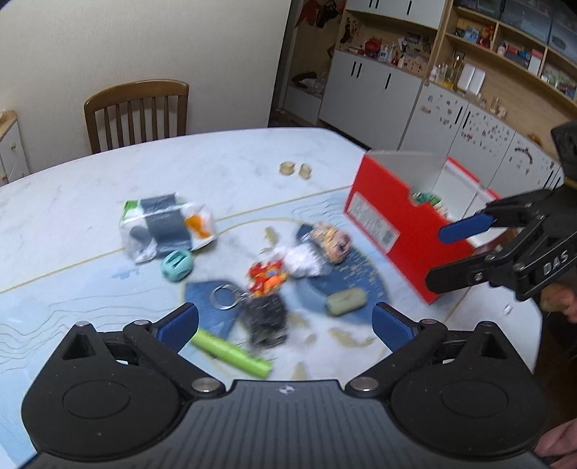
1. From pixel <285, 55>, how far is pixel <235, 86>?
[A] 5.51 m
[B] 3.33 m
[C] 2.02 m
[C] 2.02 m
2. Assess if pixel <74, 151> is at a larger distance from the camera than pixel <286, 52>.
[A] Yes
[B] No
[B] No
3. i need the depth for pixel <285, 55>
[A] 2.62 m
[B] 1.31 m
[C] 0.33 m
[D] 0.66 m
[A] 2.62 m
